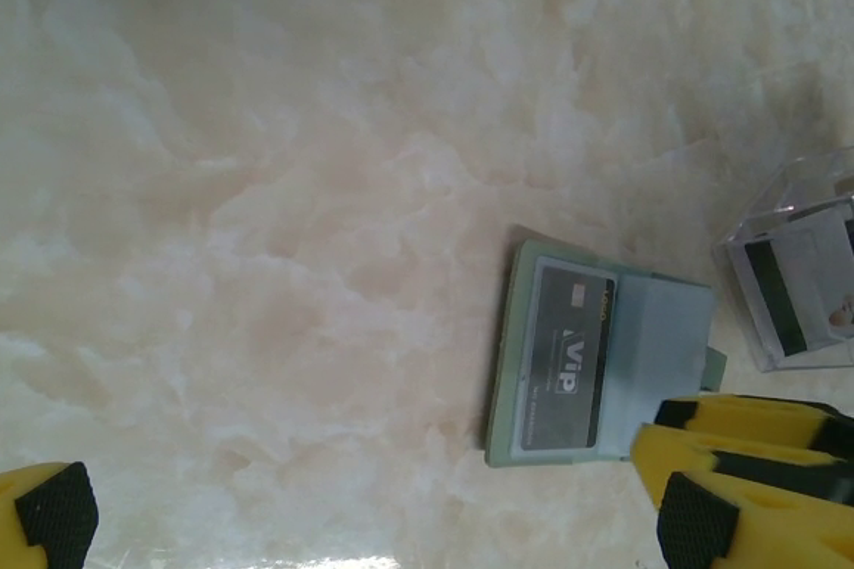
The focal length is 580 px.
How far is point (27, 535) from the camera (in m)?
0.078
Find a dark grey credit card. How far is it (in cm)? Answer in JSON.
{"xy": [561, 406], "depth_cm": 27.7}
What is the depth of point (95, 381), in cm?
18.9
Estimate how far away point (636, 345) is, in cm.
30.2
